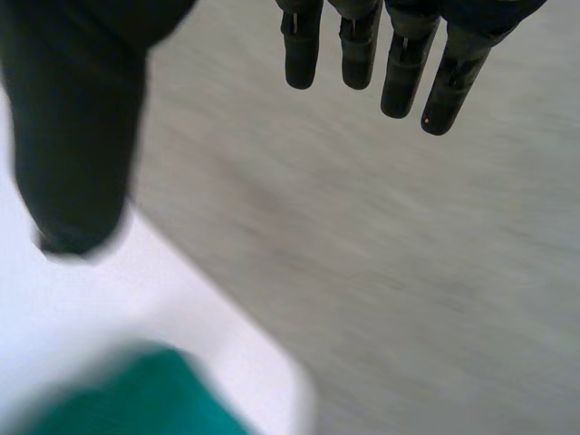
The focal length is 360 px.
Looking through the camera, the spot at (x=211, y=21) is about 19.6 inches away.
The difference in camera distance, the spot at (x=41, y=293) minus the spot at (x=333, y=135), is -7.0 inches.
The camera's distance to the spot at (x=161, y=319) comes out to 16.7 inches.
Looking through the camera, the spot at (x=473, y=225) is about 20.0 inches away.
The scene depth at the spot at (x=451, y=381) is 22.1 inches.
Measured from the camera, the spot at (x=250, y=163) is 20.9 inches away.
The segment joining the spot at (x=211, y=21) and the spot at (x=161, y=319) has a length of 16.0 inches.
